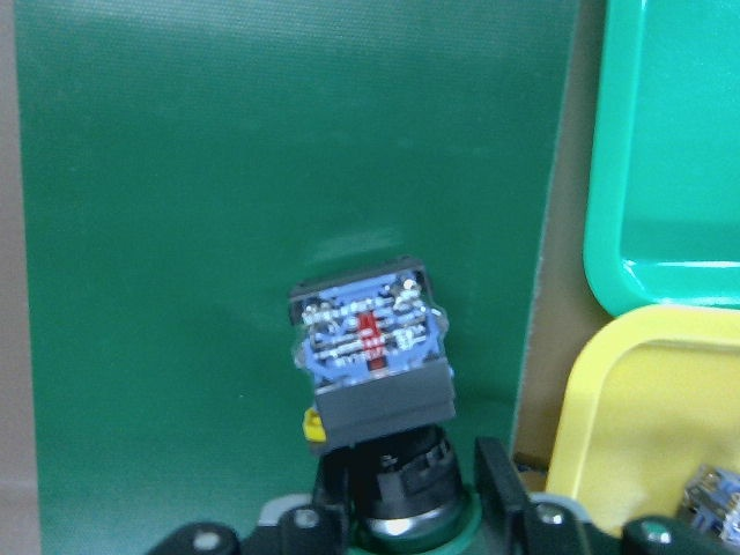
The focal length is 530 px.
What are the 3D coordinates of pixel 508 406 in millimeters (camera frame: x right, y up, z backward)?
(42, -42, -171)

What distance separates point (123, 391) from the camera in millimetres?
160

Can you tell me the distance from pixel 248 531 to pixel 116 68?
144 mm

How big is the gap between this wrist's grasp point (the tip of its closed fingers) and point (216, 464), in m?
0.062

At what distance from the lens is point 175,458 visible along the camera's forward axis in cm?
16.6

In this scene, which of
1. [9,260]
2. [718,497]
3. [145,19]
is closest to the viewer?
[145,19]

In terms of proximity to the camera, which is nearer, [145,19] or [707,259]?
[145,19]

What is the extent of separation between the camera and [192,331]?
0.520 feet

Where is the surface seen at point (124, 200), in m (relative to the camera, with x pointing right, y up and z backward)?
(-0.071, 0.020, -0.149)

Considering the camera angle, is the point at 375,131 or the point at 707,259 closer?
the point at 375,131

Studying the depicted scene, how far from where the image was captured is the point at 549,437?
0.254 metres

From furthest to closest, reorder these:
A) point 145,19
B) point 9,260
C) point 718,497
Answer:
point 718,497 > point 9,260 > point 145,19

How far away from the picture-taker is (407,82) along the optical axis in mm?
148

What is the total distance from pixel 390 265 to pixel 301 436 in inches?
2.60

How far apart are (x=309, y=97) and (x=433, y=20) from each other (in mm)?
40

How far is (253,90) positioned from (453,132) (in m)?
0.057

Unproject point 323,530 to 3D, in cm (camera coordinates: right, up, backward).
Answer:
(-1.1, -5.2, -10.8)

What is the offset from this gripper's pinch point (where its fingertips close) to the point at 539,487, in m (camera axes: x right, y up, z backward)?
(0.068, -0.043, -0.099)

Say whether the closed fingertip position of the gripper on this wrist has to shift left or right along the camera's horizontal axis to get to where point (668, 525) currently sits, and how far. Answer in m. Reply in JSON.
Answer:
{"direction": "right", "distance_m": 0.046}

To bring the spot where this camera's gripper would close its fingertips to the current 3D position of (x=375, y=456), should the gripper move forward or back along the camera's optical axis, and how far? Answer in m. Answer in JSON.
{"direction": "back", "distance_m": 0.026}

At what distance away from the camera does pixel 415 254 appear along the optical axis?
0.159 m

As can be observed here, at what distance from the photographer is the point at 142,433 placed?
0.537 feet

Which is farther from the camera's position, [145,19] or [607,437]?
[607,437]

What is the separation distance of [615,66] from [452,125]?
0.083 meters

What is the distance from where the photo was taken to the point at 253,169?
5.91 inches

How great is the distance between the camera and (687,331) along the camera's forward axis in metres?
0.212

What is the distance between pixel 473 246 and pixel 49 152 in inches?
4.78
